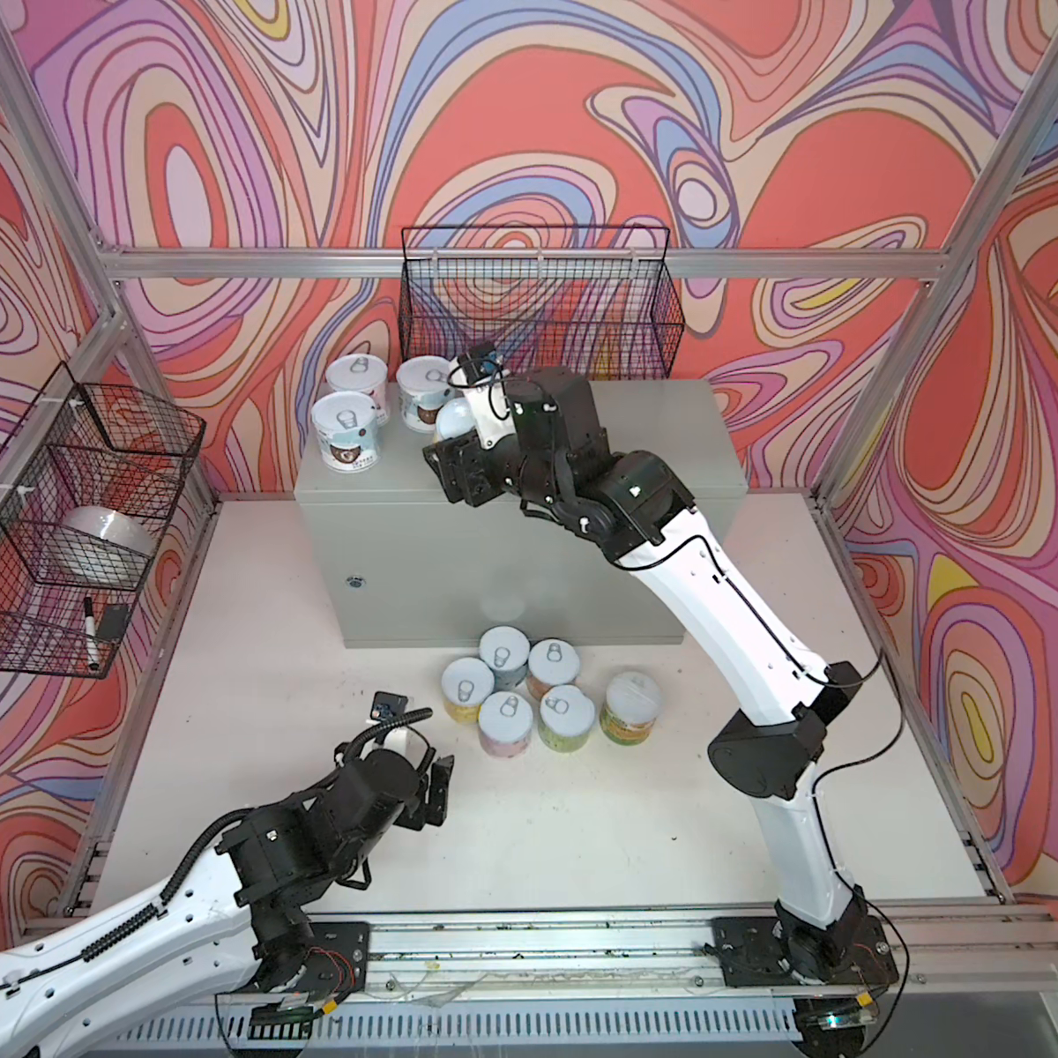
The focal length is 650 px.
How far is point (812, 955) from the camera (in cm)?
64.7
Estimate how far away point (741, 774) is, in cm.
56.4
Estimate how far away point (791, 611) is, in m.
1.07
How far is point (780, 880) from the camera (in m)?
0.65
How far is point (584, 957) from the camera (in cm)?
76.3
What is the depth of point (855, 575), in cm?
118.6
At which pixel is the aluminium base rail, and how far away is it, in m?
(607, 982), 0.742 m
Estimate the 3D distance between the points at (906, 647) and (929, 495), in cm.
24.9
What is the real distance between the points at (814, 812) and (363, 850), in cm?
41.7
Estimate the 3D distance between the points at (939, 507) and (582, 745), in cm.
64.5
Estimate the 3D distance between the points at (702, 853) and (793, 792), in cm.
30.5
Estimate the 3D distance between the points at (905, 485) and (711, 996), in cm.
81.0
